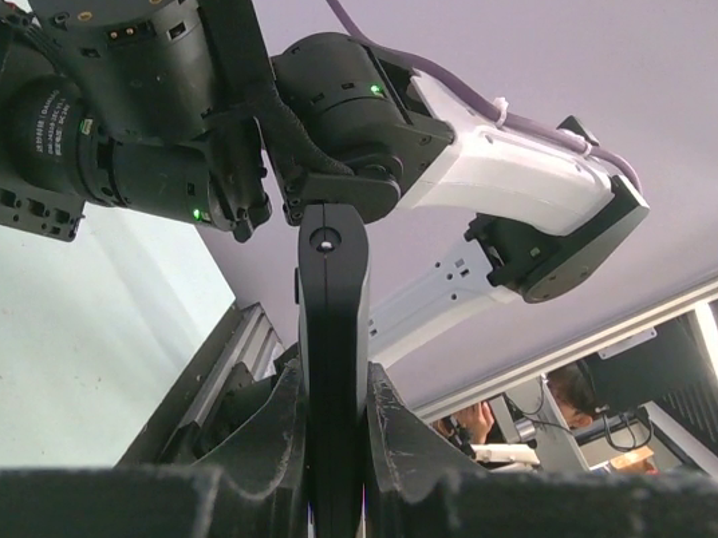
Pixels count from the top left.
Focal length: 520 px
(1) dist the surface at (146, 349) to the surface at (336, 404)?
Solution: They're about 453 mm apart.
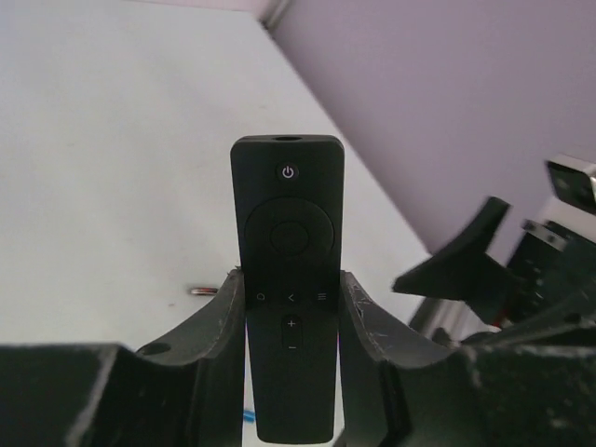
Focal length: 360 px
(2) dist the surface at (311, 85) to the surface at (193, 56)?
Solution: They're about 325 mm apart.
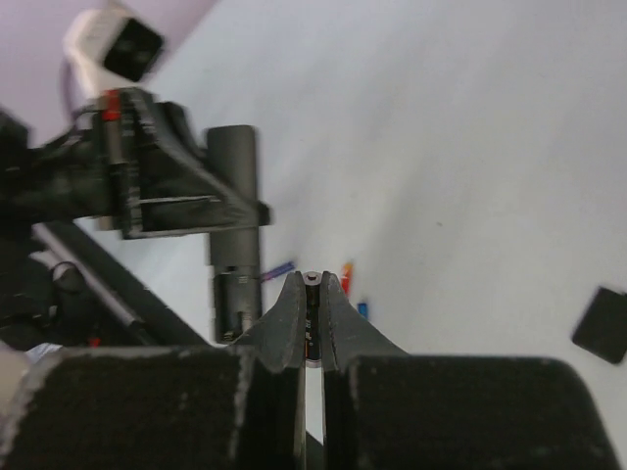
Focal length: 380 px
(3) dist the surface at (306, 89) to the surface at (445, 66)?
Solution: They're about 190 mm apart.
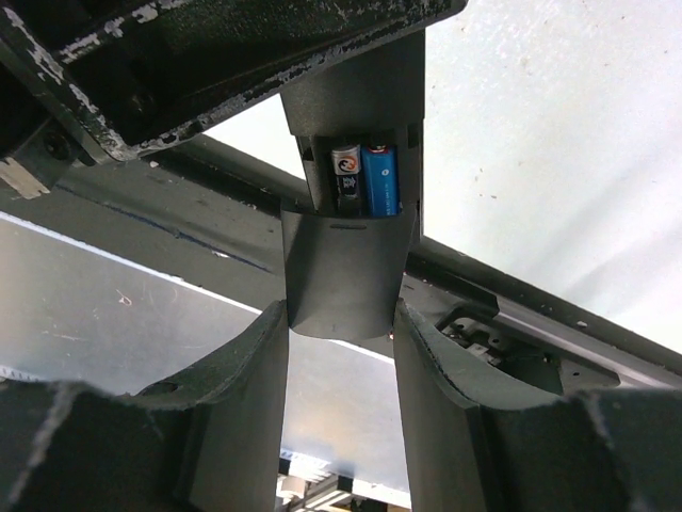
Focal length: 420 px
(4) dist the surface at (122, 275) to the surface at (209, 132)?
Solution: They're about 199 mm apart.
